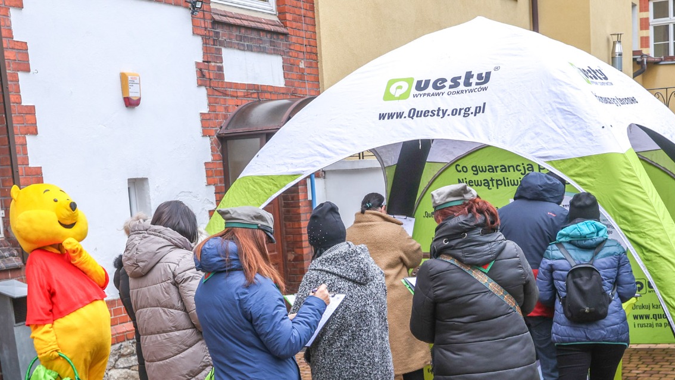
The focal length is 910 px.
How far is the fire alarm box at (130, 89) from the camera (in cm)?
843.8
